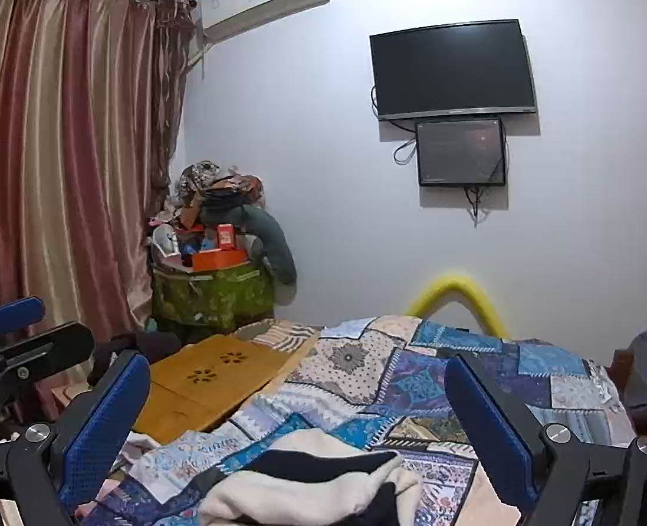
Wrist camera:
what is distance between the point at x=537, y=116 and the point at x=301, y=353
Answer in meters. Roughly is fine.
1.4

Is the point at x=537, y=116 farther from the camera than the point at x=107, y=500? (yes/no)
Yes

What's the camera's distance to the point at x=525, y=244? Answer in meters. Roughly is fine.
1.5

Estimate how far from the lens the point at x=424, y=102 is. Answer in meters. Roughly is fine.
1.5

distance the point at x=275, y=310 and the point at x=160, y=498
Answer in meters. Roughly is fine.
1.7

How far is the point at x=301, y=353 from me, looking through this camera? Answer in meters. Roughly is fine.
1.0

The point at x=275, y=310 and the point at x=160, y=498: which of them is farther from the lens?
point at x=275, y=310

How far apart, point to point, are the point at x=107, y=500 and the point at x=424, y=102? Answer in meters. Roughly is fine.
1.7

